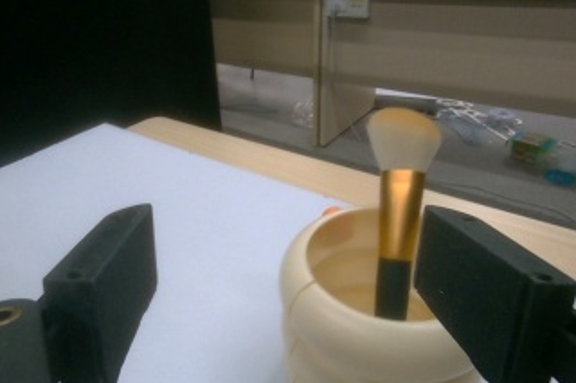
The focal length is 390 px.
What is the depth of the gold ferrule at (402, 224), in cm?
19.5
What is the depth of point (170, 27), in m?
1.256
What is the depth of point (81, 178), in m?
0.469
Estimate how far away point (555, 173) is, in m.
1.441
